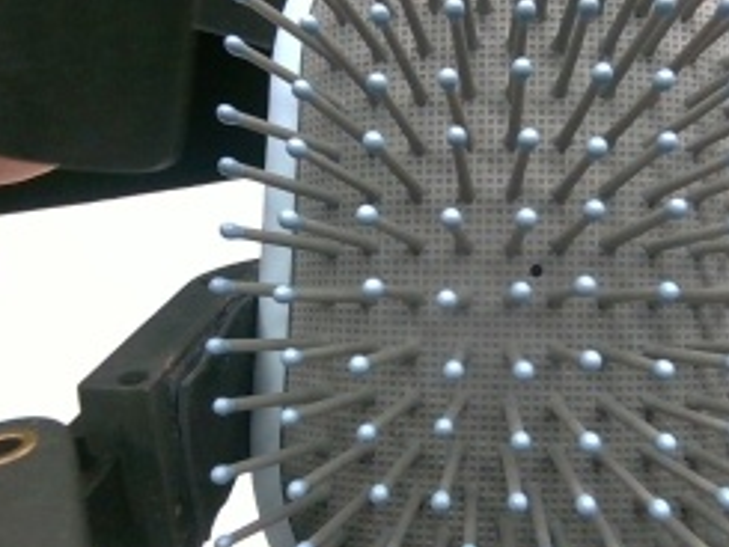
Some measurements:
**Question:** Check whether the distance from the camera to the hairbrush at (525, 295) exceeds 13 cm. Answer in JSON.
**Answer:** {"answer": false}

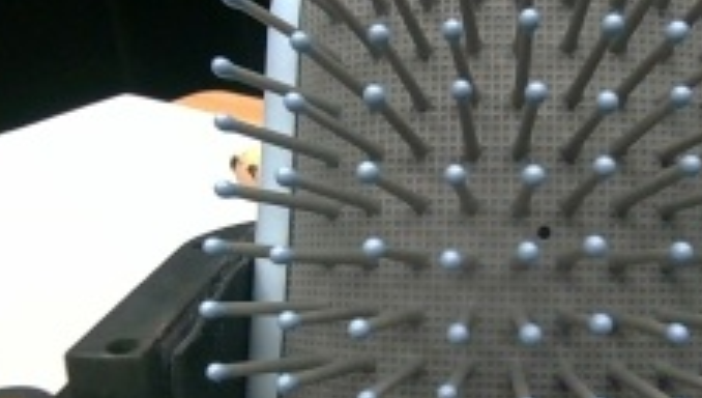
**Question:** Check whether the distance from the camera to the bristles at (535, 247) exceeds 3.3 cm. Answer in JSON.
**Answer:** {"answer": true}

